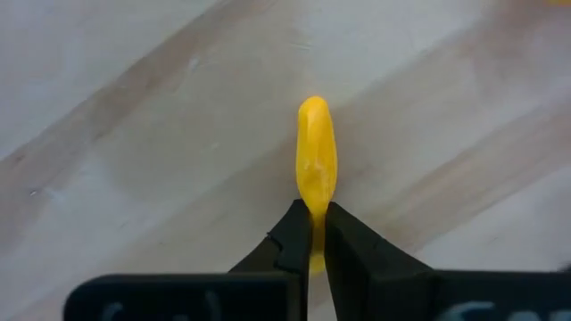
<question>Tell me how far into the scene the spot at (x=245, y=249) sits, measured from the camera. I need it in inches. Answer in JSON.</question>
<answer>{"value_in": 4.6}</answer>
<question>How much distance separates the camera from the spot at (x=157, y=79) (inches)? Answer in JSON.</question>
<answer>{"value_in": 3.5}</answer>
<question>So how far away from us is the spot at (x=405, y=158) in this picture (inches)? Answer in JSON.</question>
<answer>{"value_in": 4.5}</answer>
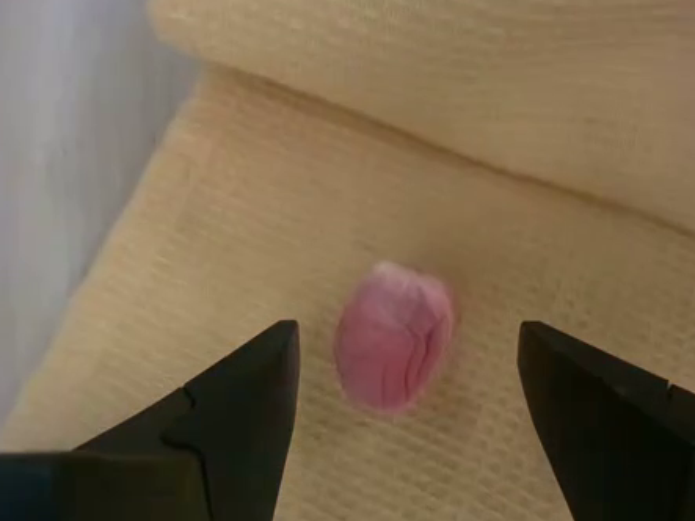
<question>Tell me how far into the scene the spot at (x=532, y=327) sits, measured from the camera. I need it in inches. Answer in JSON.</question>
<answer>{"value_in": 4.0}</answer>
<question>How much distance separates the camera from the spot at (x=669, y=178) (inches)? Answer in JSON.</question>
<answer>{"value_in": 4.3}</answer>
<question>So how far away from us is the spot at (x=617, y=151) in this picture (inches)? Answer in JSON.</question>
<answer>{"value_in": 4.3}</answer>
